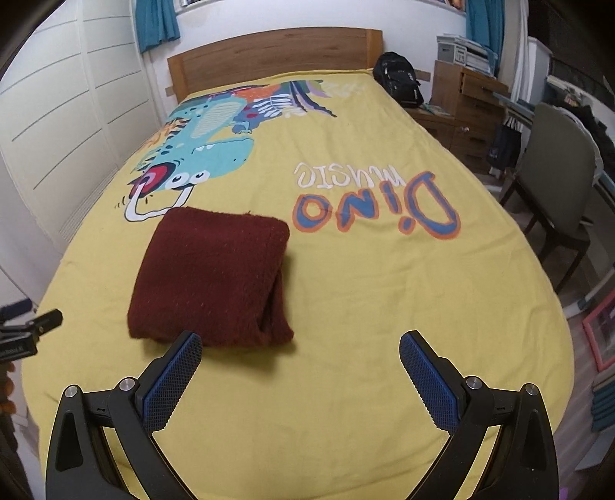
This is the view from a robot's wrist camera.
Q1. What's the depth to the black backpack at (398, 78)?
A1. 114.4cm

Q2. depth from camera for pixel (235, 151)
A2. 70.1cm

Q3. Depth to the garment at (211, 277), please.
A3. 30.1cm

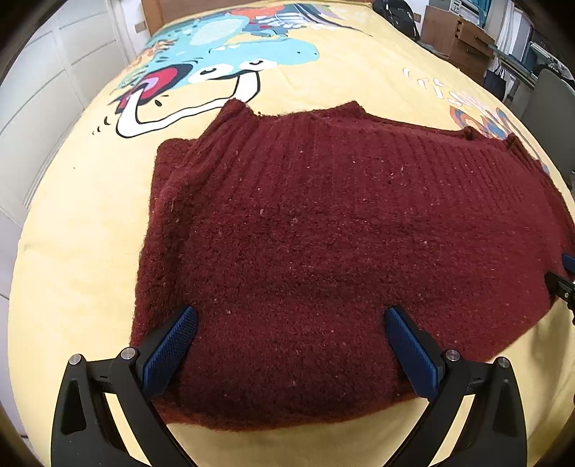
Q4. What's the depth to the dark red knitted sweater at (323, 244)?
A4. 11.1cm

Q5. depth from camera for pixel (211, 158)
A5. 13.3cm

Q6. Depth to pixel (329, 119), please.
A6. 16.3cm

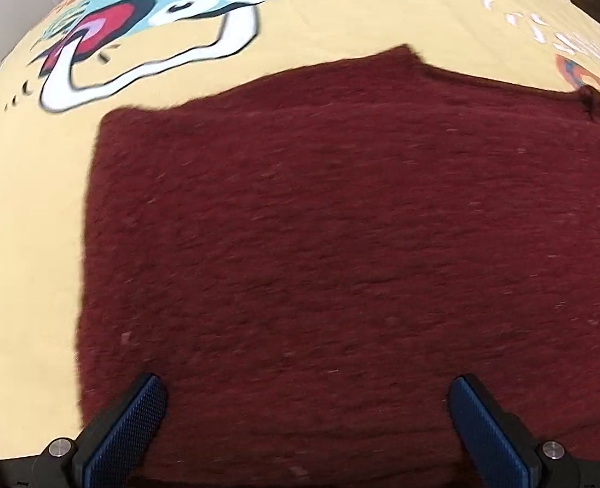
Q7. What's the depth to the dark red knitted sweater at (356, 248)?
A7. 12.0cm

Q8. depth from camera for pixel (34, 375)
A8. 12.1cm

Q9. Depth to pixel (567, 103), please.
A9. 18.1cm

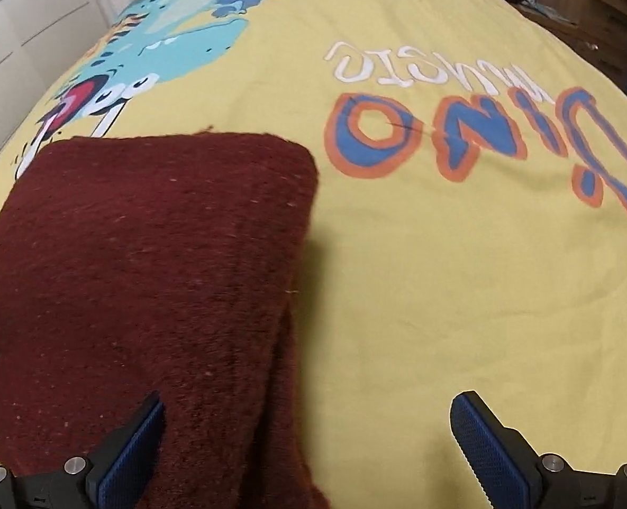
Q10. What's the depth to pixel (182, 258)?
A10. 11.7cm

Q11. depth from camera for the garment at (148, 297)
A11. 11.1cm

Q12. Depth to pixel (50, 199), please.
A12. 14.9cm

